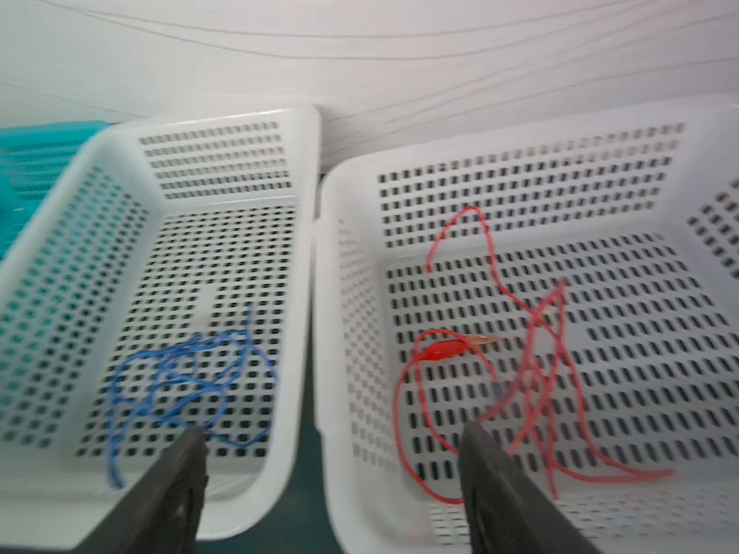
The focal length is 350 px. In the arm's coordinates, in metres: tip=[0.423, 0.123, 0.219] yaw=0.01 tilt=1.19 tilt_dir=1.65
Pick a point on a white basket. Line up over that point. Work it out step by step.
White basket: at (692, 266)
Going straight down, the gripper lands at: (367, 500)
Gap right in the image ≈ 0.280 m
Gap up in the image ≈ 0.155 m
Image right, in the arm's axes = (cos(yaw), sin(yaw)) = (cos(0.01), sin(0.01)) = (1.000, 0.010)
Image up, in the arm's axes = (-sin(yaw), cos(yaw)) = (-0.010, 1.000)
Move = gap right × image right + gap up × image up = 0.280 × (1.000, 0.010) + 0.155 × (-0.010, 1.000) = (0.278, 0.158) m
Target = tip + move = (0.423, 0.123) + (0.278, 0.158) = (0.701, 0.281) m
Distance to move = √(0.278² + 0.158²) = 0.320 m
Lined up to begin with (within 0.02 m)? 0.320 ≥ 0.02, so no
